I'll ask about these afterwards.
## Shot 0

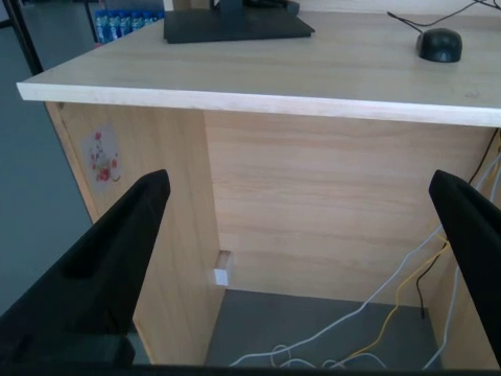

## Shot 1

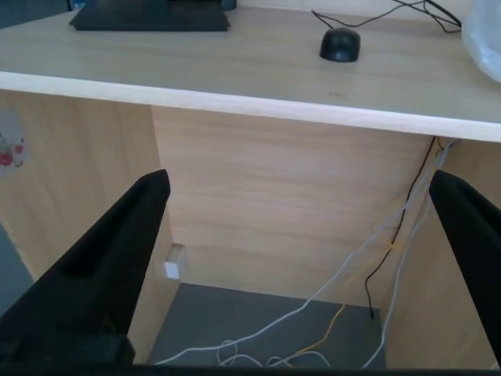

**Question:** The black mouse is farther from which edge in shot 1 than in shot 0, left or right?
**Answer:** right

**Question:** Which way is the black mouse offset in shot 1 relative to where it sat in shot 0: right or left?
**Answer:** left

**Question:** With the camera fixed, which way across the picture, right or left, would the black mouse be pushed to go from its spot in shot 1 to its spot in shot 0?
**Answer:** right

